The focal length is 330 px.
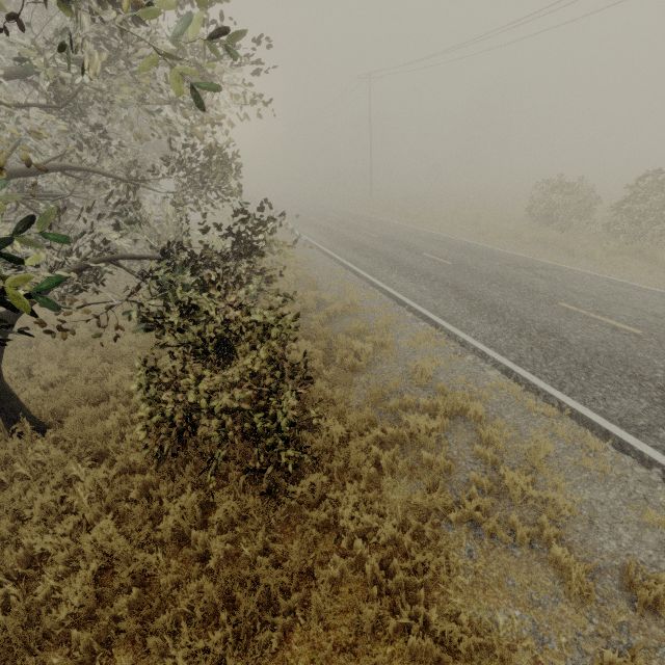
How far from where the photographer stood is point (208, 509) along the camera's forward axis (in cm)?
548

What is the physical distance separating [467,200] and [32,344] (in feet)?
114

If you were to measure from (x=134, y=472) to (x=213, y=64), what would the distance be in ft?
21.9

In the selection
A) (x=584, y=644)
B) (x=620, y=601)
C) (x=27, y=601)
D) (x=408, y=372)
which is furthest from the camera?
(x=408, y=372)

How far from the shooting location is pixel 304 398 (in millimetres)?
7547

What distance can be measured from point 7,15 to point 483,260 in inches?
602

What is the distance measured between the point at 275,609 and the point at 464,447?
151 inches

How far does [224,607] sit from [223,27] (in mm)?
5978

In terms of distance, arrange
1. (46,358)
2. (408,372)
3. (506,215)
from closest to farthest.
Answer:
(408,372) < (46,358) < (506,215)

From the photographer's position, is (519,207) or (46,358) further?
(519,207)

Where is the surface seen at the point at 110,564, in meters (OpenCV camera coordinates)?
(-3.22, 3.37, 4.82)

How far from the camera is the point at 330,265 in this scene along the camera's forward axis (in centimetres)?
1698

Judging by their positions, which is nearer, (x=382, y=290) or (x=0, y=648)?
(x=0, y=648)

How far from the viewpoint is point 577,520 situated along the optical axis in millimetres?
4566

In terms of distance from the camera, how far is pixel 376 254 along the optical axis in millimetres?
17250

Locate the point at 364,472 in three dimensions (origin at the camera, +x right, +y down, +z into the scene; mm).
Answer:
(532, 2346, 5582)

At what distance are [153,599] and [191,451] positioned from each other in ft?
7.32

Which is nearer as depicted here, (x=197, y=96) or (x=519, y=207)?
(x=197, y=96)

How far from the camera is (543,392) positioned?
6.90 meters

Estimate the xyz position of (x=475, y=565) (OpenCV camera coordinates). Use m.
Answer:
(1.85, 3.02, 4.30)

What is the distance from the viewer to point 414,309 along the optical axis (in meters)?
11.1

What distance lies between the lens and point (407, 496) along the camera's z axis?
4.92m
